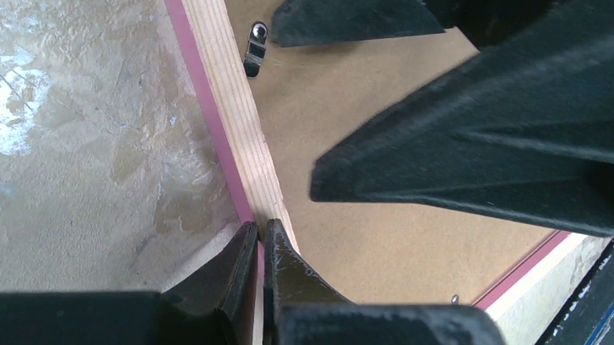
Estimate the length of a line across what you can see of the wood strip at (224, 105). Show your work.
Real size ≈ 2.1 cm
Endpoints: (204, 112), (251, 96)
Apparent size = √((251 − 204)² + (112 − 96)²) = 50 px
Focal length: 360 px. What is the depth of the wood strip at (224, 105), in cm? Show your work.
Depth = focal length × real size ÷ apparent size = 360 × 2.1 ÷ 50 = 15.1 cm
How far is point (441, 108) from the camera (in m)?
0.072
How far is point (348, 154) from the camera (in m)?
0.082
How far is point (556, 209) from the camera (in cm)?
9.1
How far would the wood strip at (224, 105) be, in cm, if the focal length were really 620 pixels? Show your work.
Depth = focal length × real size ÷ apparent size = 620 × 2.1 ÷ 50 = 26.0 cm
